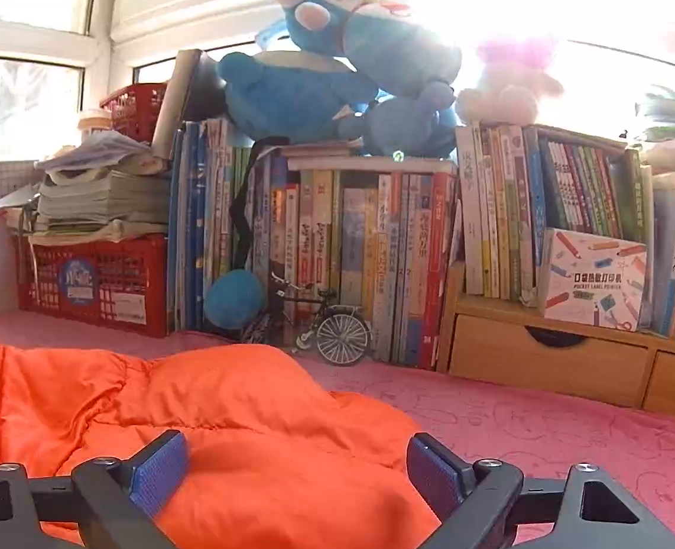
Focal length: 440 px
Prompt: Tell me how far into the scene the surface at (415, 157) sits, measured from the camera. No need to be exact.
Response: 0.51 m

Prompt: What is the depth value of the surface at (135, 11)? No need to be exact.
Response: 0.74 m

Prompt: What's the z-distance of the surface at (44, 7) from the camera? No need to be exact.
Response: 0.64 m

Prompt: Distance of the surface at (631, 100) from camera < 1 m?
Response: yes

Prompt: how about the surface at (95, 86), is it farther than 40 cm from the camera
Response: yes

